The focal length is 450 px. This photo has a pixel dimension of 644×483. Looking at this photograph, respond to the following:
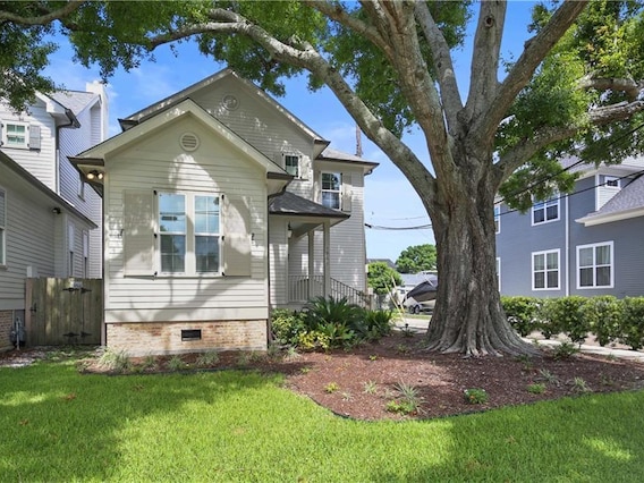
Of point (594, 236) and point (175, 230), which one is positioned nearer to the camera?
point (175, 230)

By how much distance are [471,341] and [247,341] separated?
14.1 ft

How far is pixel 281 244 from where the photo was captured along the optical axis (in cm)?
1333

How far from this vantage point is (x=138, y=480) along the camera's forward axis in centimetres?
337

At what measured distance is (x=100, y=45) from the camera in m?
9.99

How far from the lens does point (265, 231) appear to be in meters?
9.32

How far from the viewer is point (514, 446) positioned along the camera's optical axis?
4.07 meters

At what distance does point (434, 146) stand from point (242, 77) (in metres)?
8.24

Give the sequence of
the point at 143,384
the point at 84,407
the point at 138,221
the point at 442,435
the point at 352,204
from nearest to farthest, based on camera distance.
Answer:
the point at 442,435 → the point at 84,407 → the point at 143,384 → the point at 138,221 → the point at 352,204

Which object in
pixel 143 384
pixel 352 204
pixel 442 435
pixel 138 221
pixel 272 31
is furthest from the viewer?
pixel 352 204

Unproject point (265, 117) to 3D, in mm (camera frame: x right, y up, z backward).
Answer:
(-1817, 4018, -14640)

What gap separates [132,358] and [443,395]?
566 centimetres

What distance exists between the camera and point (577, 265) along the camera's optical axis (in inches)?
731

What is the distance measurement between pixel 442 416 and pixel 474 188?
4853mm

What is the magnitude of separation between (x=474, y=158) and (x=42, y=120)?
1346cm

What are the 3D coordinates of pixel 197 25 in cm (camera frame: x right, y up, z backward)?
(-287, 499, -1044)

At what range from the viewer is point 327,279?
12.7 m

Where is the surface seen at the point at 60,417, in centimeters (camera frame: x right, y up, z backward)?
(-276, -186, -478)

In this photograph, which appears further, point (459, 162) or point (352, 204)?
point (352, 204)

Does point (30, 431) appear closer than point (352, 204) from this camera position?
Yes

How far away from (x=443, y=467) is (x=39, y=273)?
1145 cm

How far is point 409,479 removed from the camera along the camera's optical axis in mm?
3397

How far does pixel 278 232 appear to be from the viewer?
43.9ft
